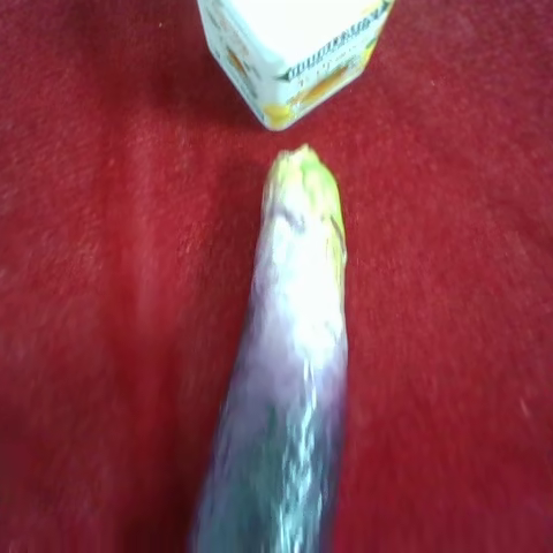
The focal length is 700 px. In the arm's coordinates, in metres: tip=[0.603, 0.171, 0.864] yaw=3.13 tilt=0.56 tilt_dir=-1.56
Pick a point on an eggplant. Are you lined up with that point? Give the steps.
Eggplant: pixel (288, 379)
Going straight down, the gripper lands at: (270, 417)
Offset right in the picture ≈ 0.006 m
Offset up in the picture ≈ 0.010 m
Picture right, in the arm's axes = (cos(yaw), sin(yaw)) = (cos(3.13), sin(3.13)) = (-1.000, 0.012)
Picture up, in the arm's axes = (-sin(yaw), cos(yaw)) = (-0.012, -1.000)
Move = offset right × picture right + offset up × picture up = 0.006 × (-1.000, 0.012) + 0.010 × (-0.012, -1.000) = (-0.006, -0.010) m
Target = tip + move = (0.603, 0.171) + (-0.006, -0.010) = (0.597, 0.161) m
Length of the move = √((-0.006)² + (-0.010)²) = 0.012 m
Lined up (within 0.02 m)? 0.012 < 0.02, so yes
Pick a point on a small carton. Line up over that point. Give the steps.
Small carton: pixel (295, 52)
Going straight down, the gripper lands at: (270, 417)
Offset right in the picture ≈ 0.009 m
Offset up in the picture ≈ 0.088 m
Picture right, in the arm's axes = (cos(yaw), sin(yaw)) = (cos(3.13), sin(3.13)) = (-1.000, 0.012)
Picture up, in the arm's axes = (-sin(yaw), cos(yaw)) = (-0.012, -1.000)
Move = offset right × picture right + offset up × picture up = 0.009 × (-1.000, 0.012) + 0.088 × (-0.012, -1.000) = (-0.010, -0.088) m
Target = tip + move = (0.603, 0.171) + (-0.010, -0.088) = (0.593, 0.083) m
Length of the move = √((-0.010)² + (-0.088)²) = 0.089 m
Lined up already (within 0.02 m)? 0.089 ≥ 0.02, so no
